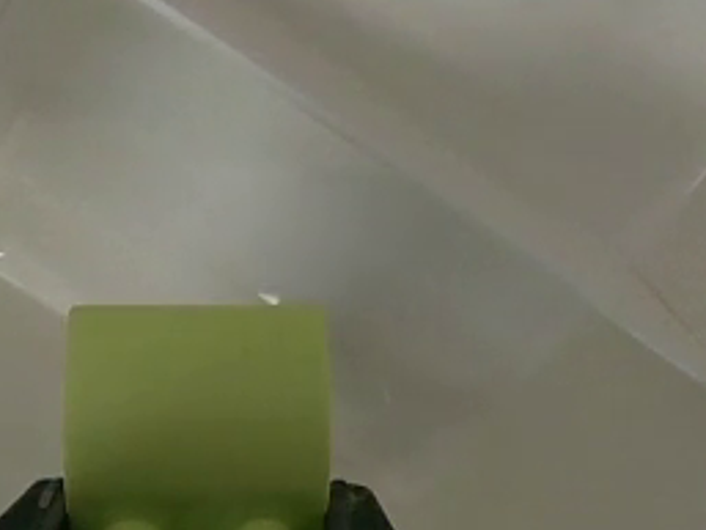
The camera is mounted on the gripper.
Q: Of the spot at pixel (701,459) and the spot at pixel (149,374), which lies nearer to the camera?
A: the spot at pixel (149,374)
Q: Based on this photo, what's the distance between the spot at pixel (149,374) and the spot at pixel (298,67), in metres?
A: approximately 0.096m
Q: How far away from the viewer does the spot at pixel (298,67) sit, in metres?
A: approximately 0.209m
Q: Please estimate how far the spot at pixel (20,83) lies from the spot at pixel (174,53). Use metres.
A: approximately 0.031m
